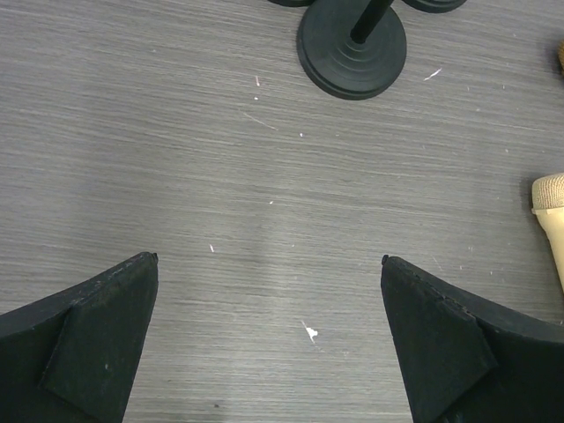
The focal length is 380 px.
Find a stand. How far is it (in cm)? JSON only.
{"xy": [351, 41], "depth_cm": 36.6}
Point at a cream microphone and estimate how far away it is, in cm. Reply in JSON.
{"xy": [561, 200], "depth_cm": 36.7}
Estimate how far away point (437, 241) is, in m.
0.382
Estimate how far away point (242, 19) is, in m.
0.370
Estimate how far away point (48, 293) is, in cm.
32.6
